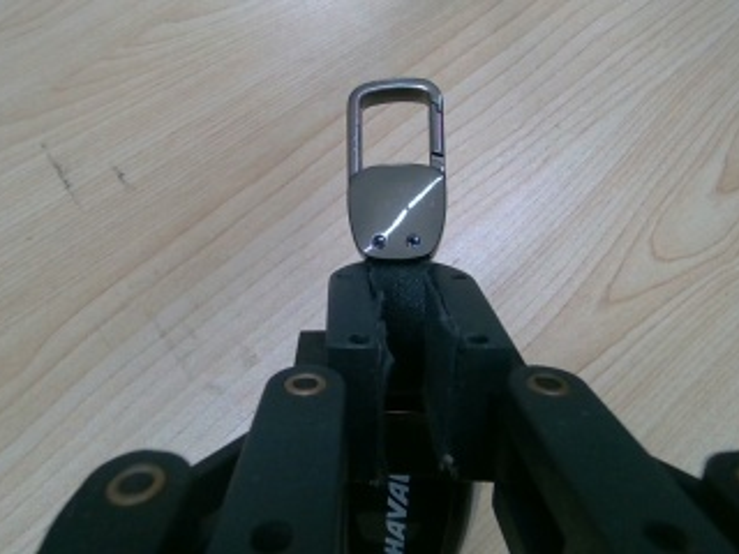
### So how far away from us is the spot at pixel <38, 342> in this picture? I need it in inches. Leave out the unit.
7.2

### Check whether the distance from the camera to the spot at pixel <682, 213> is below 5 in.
nope

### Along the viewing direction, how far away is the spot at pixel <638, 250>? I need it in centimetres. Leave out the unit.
19.8

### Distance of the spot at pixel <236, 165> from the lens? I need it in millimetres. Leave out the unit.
212

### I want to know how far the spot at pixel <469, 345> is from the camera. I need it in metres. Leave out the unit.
0.079

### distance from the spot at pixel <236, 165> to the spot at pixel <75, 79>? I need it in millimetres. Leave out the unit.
95

